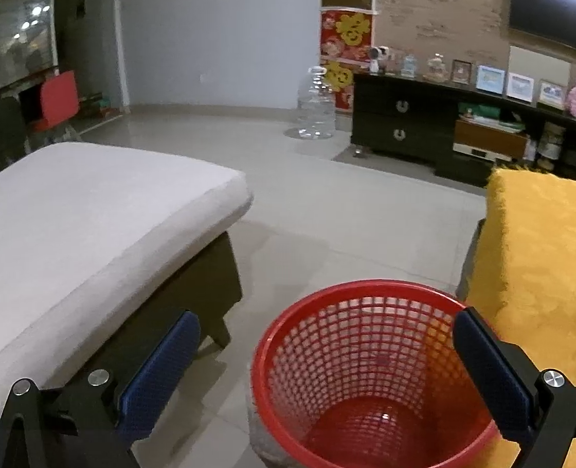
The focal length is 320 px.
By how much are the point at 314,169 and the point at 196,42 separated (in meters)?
1.731

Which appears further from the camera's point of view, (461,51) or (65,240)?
(461,51)

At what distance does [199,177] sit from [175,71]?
2.599m

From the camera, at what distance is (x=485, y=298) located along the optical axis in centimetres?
35.2

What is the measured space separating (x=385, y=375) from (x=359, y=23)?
1844 mm

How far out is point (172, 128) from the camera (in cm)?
228.8

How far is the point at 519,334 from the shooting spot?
0.769ft

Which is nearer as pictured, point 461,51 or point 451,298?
point 451,298

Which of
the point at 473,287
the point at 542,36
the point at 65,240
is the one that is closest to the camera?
the point at 65,240

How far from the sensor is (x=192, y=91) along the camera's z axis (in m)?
2.520

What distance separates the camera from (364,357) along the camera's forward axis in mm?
341

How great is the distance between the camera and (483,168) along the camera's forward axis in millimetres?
1243

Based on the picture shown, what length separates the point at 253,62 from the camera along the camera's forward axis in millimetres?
2071

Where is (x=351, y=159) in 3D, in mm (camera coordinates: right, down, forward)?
(315, -379, 1559)

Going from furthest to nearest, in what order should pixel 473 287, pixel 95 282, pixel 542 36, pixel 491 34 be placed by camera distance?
pixel 491 34, pixel 542 36, pixel 473 287, pixel 95 282

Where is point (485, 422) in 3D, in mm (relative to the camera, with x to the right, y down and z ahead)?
(140, 142, 170)

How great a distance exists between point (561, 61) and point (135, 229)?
194.0 centimetres

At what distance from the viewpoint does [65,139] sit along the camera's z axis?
2.086m

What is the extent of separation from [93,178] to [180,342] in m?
0.514

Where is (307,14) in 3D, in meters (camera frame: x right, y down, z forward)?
(0.086, -1.382, 1.665)

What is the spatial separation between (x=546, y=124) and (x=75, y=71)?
16.804 feet

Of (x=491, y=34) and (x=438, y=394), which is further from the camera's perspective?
(x=491, y=34)

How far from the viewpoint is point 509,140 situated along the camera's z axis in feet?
3.722
